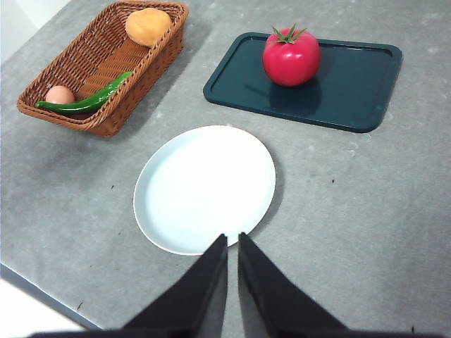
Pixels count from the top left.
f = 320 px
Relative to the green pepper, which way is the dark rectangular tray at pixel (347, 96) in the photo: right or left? Right
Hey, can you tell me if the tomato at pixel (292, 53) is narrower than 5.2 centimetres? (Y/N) N
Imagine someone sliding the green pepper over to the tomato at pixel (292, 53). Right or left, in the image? Right
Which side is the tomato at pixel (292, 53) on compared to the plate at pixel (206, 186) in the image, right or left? Right
